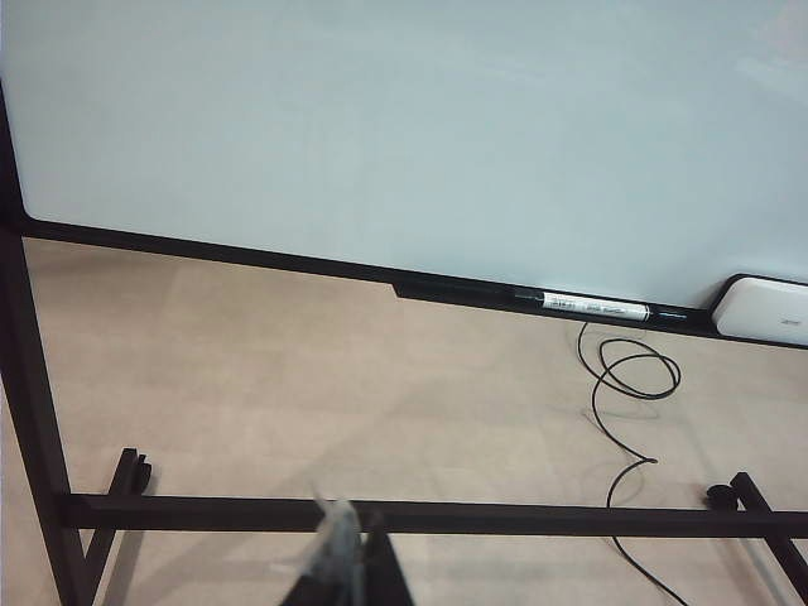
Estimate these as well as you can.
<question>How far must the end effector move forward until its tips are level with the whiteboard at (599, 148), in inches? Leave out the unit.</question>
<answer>15.6</answer>
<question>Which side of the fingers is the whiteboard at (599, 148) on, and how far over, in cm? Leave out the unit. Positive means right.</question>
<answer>15.1</answer>
